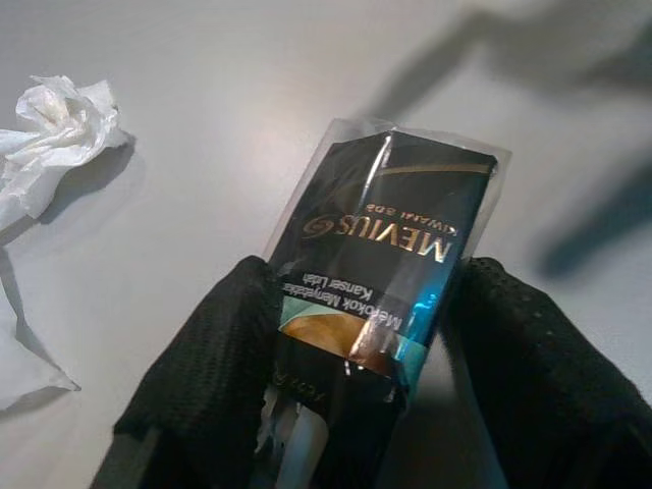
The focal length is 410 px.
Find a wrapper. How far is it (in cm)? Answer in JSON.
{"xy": [390, 206], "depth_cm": 9.8}
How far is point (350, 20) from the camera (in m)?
0.18
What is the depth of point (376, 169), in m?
0.10
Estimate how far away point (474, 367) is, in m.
0.09
